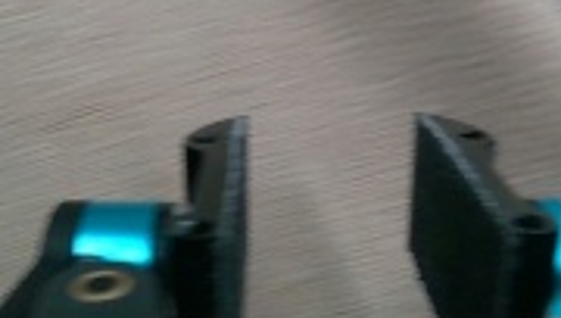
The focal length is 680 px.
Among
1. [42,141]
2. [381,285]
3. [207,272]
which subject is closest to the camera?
[207,272]

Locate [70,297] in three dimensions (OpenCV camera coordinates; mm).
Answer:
(-21, 14, 66)

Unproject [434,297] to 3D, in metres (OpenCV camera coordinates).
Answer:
(0.022, 0.020, 0.098)

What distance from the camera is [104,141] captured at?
6.42 inches

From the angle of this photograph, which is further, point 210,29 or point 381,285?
point 210,29

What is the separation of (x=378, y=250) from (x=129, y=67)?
7.9 centimetres

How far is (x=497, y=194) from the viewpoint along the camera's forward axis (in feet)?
0.270

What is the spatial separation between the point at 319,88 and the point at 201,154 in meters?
0.077

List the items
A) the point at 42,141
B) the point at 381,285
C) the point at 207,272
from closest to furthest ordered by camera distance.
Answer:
the point at 207,272
the point at 381,285
the point at 42,141

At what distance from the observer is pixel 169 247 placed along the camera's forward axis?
3.03 inches

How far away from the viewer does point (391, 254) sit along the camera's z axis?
0.146m

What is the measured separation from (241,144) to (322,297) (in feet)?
0.173

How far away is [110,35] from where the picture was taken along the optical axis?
180 mm

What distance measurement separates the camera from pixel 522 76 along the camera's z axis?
16.8cm

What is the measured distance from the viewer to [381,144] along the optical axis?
16.0 centimetres

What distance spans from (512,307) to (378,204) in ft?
0.248

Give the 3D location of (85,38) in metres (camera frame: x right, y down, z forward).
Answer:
(-0.052, -0.032, 0.180)

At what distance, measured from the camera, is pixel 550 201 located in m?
0.082

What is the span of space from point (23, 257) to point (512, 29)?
5.18 inches

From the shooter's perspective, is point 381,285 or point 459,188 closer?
point 459,188

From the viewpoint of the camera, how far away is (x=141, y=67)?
174 mm

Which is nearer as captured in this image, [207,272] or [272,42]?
[207,272]

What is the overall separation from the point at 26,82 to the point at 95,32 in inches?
0.89
